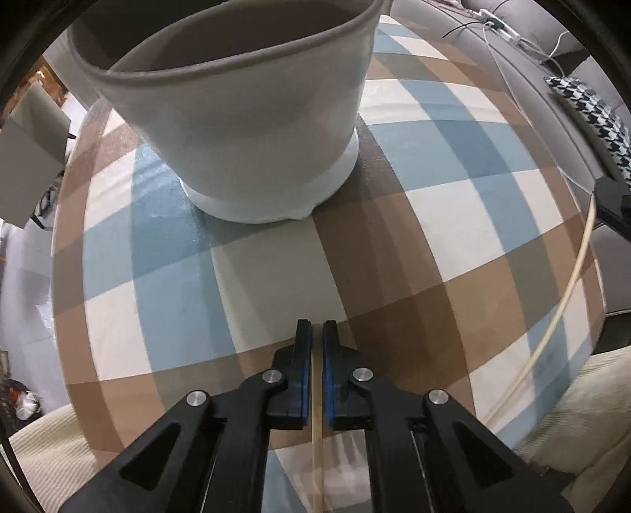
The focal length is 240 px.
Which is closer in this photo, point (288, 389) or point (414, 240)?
point (288, 389)

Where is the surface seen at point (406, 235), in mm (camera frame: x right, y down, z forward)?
(51, -19, 128)

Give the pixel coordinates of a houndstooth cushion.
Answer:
[592, 115]

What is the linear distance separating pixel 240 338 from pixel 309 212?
7.5cm

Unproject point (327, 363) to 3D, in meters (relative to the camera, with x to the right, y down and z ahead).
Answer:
(0.005, 0.035, 0.086)

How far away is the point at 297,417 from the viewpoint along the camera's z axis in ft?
0.20

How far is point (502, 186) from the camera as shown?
138mm

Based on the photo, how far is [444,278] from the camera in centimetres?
12.3

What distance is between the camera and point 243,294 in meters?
0.12

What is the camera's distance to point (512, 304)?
0.12 metres

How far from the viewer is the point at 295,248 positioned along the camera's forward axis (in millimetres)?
126

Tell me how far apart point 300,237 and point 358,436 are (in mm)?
112

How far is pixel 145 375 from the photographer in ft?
0.36

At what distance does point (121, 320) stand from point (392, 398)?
6.14 inches

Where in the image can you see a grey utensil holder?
[252,138]

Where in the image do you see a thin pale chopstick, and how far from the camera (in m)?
(317, 414), 0.108 m

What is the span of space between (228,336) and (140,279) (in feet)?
0.23

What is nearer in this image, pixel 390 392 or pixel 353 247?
pixel 390 392

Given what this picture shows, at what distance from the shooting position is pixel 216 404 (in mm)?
64

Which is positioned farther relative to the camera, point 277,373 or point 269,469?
point 269,469
